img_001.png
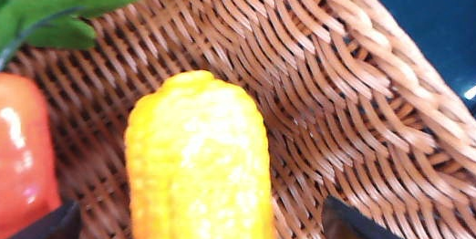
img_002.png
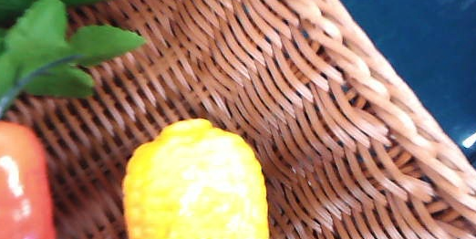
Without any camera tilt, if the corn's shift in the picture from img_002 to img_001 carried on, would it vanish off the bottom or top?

top

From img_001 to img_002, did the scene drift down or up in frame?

down

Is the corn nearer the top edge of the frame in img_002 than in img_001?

no

